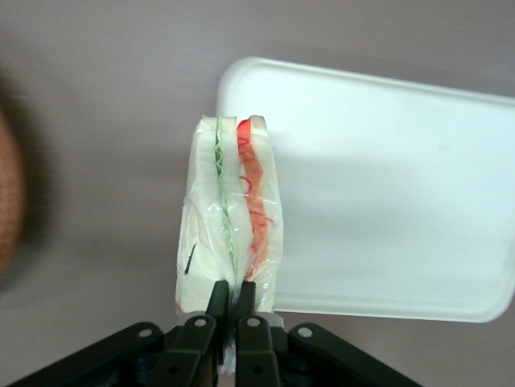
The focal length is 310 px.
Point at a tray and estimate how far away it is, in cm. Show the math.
Position in the image: (386, 185)
Opposite edges: (359, 315), (372, 76)
Size in the image = √((372 − 359)² + (315 − 76)²) = 239 px
True size ≈ 27.6 cm
Distance from the camera = focal length × true size ÷ size in the image = 310 × 27.6 ÷ 239 = 35.8 cm
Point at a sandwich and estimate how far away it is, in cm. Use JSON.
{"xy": [229, 218], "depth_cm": 18.1}
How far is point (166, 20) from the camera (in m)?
0.28
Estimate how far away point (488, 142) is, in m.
0.34
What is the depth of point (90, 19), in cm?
27.6
